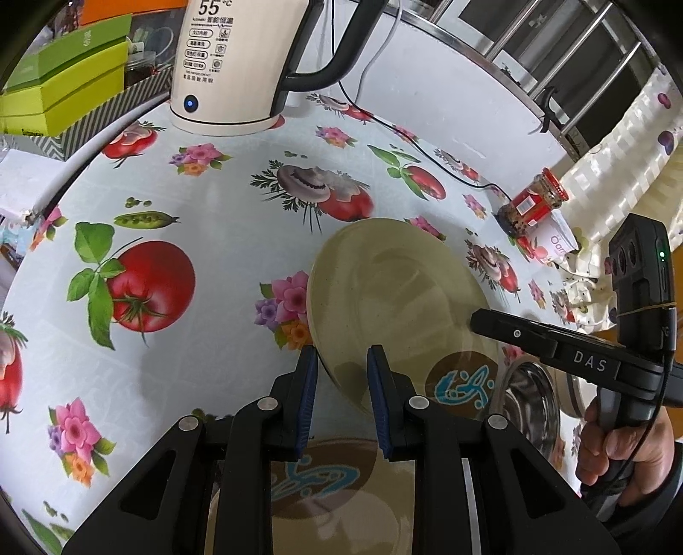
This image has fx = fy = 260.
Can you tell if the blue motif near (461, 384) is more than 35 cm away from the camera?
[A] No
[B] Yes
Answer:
A
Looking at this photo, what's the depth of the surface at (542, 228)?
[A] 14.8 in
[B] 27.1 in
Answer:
A
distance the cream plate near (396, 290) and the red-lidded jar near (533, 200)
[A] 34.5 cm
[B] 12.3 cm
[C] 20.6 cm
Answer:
A
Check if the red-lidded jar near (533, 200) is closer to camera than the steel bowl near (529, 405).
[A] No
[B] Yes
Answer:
A
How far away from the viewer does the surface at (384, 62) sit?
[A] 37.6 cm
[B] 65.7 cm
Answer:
A
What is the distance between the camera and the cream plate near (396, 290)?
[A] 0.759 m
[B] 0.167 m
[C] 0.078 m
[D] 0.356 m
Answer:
B
